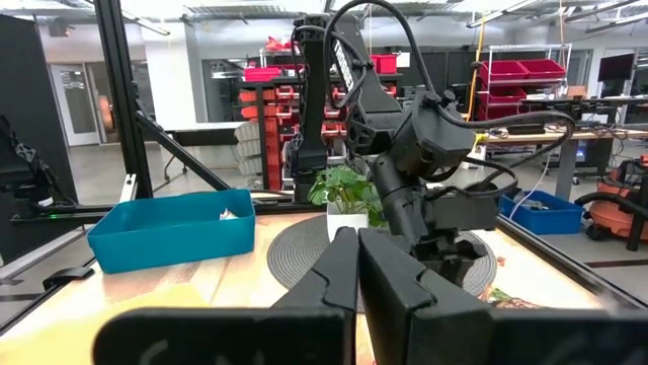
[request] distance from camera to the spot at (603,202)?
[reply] The spot at (603,202) sits about 239.6 cm away.
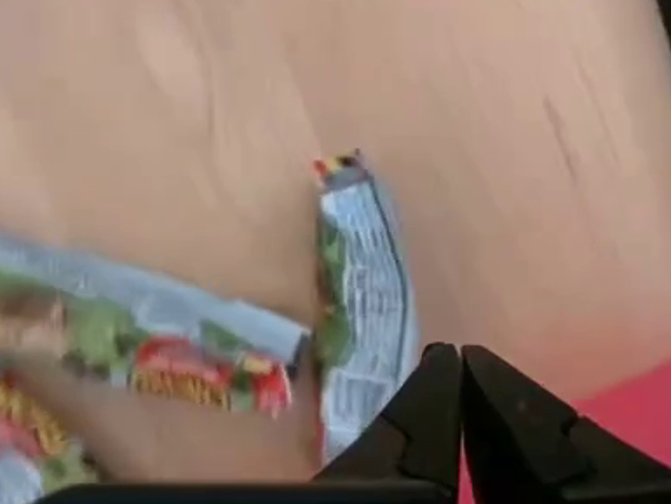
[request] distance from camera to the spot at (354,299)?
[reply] The spot at (354,299) sits about 18.8 cm away.
